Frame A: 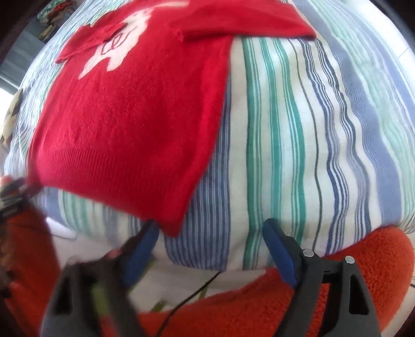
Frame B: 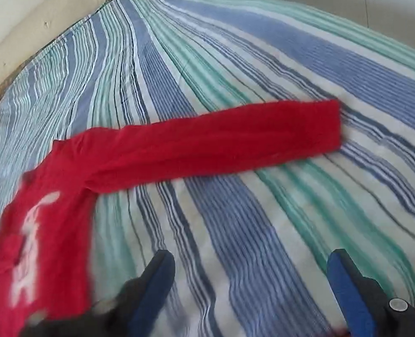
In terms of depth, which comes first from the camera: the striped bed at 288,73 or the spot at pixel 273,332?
The spot at pixel 273,332

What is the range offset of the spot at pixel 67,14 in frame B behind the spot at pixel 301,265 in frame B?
108.7 centimeters

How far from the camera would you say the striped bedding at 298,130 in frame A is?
10.4 centimeters

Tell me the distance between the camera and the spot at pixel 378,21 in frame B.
81.4 centimeters

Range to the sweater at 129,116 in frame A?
10.4 centimeters

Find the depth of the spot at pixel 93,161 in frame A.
10.0 centimeters

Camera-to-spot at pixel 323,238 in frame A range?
9.5 centimeters

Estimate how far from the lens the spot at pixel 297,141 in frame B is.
23.3 centimeters

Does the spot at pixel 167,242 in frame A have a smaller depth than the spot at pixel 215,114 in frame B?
Yes

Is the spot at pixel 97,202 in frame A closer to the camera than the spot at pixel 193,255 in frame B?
Yes

